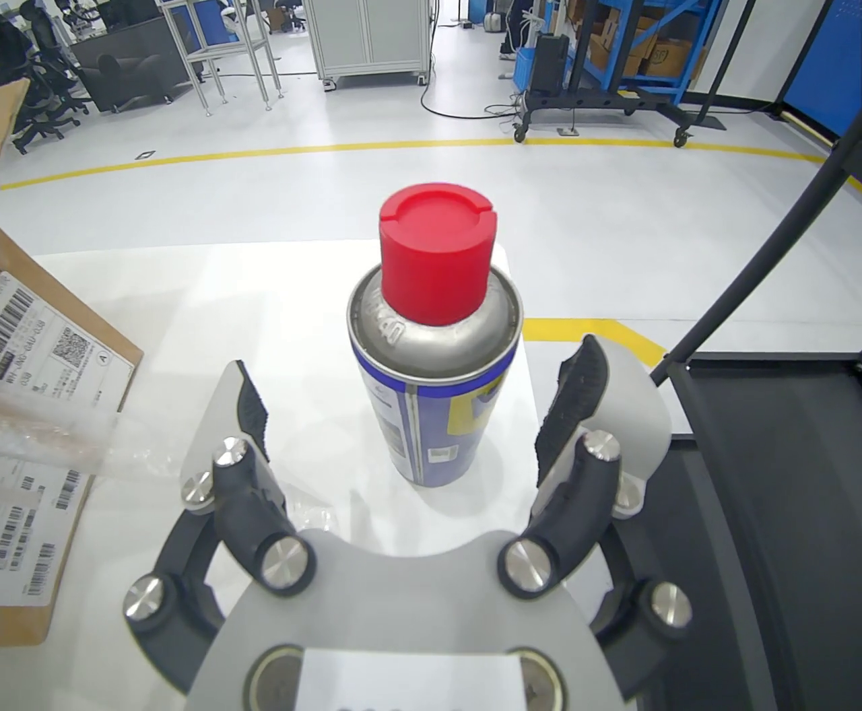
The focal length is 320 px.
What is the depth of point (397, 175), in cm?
174.2
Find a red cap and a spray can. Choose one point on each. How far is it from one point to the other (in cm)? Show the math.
Red cap: pixel (434, 251), depth ≈ 8.1 cm
Spray can: pixel (434, 367), depth ≈ 10.2 cm
Offset in the image plane ≈ 3.1 cm
Depth offset = 10.2 - 8.1 = 2.1 cm
Distance = sqrt(offset in the image plane^2 + depth offset^2) = sqrt(3.1^2 + 2.1^2) = 3.7 cm
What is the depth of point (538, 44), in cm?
178.6
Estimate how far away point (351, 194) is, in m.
1.656
